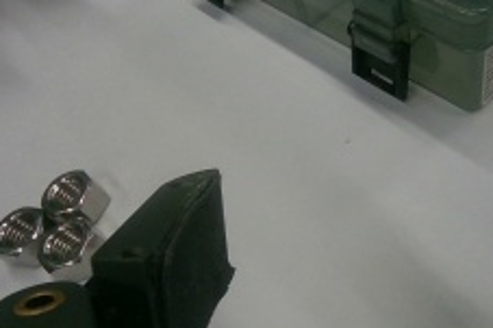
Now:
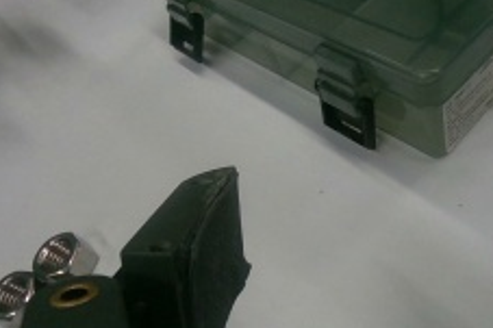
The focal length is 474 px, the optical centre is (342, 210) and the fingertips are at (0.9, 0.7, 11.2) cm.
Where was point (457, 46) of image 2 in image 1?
out of view
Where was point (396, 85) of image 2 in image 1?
[439, 27]
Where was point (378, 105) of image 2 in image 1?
[414, 53]
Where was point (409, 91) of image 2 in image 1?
[454, 33]
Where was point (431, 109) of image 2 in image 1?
[473, 54]
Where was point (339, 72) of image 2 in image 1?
[377, 13]
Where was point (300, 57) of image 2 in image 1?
[331, 3]
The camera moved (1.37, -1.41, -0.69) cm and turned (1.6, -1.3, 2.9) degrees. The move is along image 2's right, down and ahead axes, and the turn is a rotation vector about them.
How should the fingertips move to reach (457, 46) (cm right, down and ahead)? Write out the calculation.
In image 1: out of view, so can't triangulate
Estimated depth ≈ 15.0 cm
Right of the camera = (x - centre x) × depth / focal length = (457 - 342) × 15.0 / 474 = 3.6 cm
Down from the camera = (y - centre y) × depth / focal length = (46 - 210) × 15.0 / 474 = -5.2 cm
From the fingertips = (right, down, depth) - fingertips = (3.6, -5.2, 15.0) - (0.9, 0.7, 11.2) = (2.7, -5.9, 3.8) cm
Would closing now pinch that exact spot? no
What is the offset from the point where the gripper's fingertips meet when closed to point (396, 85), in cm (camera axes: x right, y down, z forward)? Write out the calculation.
In image 1: (439, 27)
Lens distortion: small
With the camera's turn undone = (439, 27) rotated by (-1.6, 1.3, -2.9) degrees = (440, 36)
Shift in y = 36 - 85 = -49 px
Pixels from centre = 36 - 210 = -174 px
Depth = (focal length × move down - pixels from centre × move ahead) / shift = (474 × (-1.41) - (-174) × (-0.69)) / (-49) = (-668.34 - 120.06) / (-49) = -788.4 / (-49) = 16.1 cm
Right of the camera = (x - centre x) × depth / focal length = (396 - 342) × 16.1 / 474 = 1.8 cm
Down from the camera = (y - centre y) × depth / focal length = (85 - 210) × 16.1 / 474 = -4.2 cm
From the fingertips = (right, down, depth) - fingertips = (1.8, -4.2, 16.1) - (0.9, 0.7, 11.2) = (0.9, -4.9, 4.9) cm
Would closing now pinch that exact spot? no
